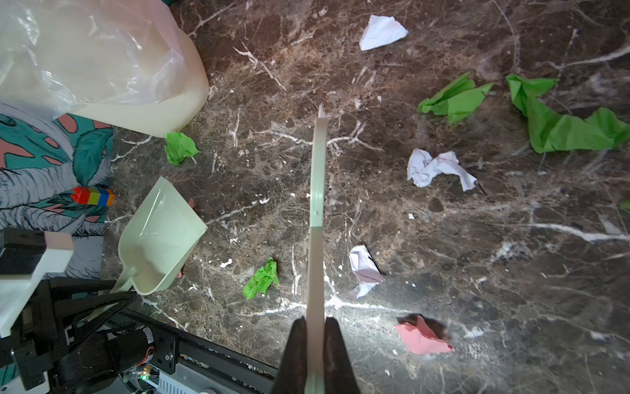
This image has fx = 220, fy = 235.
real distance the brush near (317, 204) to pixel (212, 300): 39.9 centimetres
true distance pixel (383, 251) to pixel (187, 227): 26.6 centimetres
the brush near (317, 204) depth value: 11.4 centimetres
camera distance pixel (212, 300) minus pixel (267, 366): 6.3 centimetres
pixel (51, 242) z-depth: 21.9 centimetres
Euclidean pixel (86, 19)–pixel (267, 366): 50.2 centimetres
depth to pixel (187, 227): 30.3 centimetres
